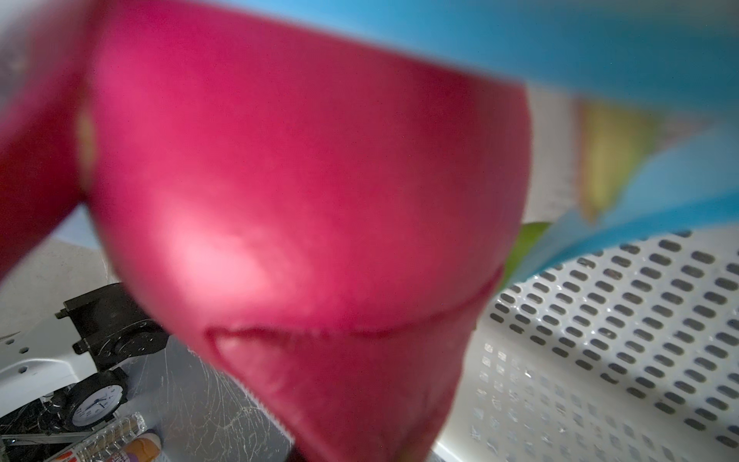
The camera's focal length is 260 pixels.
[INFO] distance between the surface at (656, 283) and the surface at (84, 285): 87cm
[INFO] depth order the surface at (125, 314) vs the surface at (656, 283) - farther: the surface at (125, 314)
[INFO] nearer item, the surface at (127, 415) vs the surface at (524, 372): the surface at (524, 372)
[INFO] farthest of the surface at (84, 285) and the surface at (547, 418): the surface at (84, 285)
